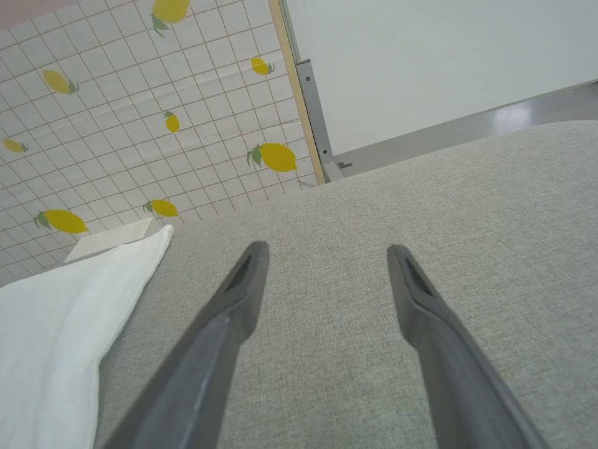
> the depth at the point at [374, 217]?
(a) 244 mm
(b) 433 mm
(a) 244 mm
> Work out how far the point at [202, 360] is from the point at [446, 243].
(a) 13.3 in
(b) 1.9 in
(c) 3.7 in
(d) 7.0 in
(d) 7.0 in
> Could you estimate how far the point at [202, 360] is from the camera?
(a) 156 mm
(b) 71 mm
(b) 71 mm
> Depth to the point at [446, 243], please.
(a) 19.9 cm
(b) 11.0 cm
(a) 19.9 cm
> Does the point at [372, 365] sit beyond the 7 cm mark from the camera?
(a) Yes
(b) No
(a) Yes
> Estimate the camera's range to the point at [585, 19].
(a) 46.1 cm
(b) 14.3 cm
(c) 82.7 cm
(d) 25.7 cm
(c) 82.7 cm
